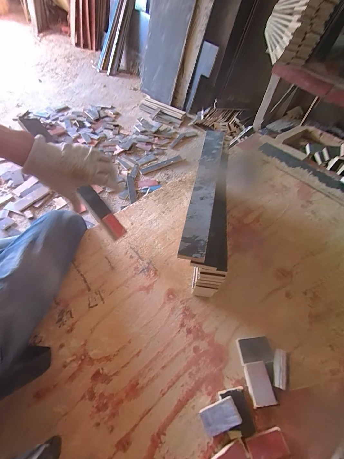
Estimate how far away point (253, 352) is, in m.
0.405
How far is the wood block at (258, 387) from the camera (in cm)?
38.1
